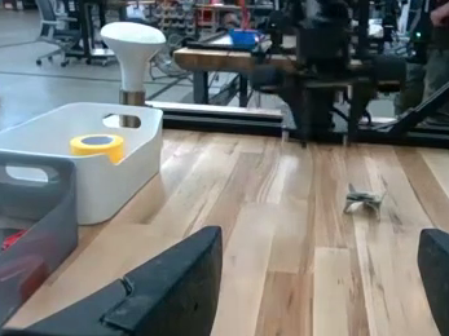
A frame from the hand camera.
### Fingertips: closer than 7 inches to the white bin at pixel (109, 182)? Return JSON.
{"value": false}

